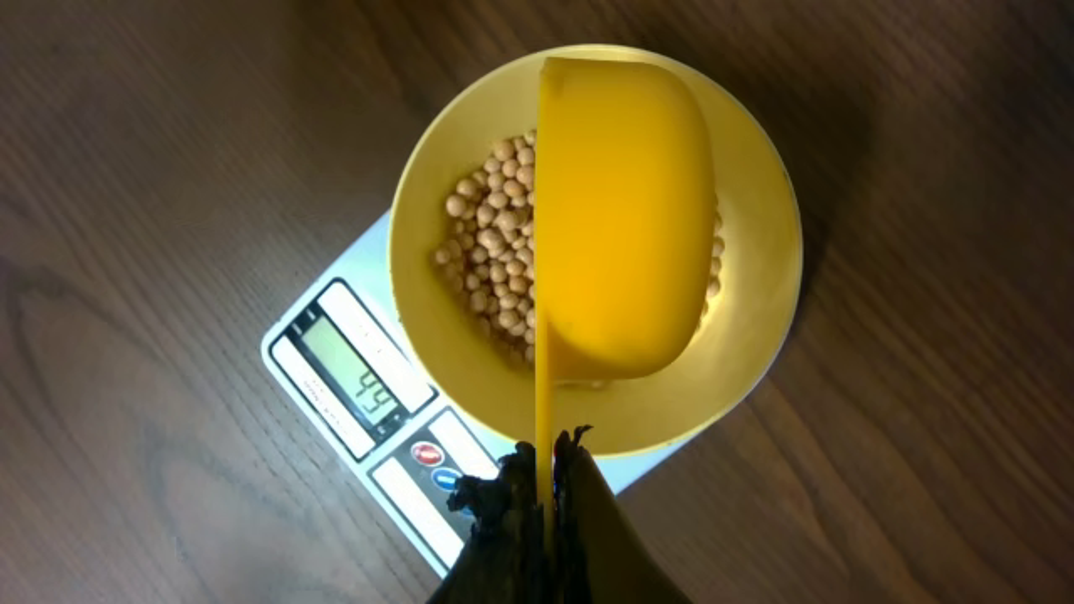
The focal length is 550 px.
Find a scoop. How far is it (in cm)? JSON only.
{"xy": [625, 218], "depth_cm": 8.6}
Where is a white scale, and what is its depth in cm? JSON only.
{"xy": [405, 437], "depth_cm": 23.9}
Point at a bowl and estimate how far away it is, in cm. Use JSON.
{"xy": [646, 411], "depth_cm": 17.5}
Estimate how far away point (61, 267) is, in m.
0.277
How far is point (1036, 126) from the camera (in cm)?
20.8
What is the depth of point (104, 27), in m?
0.261
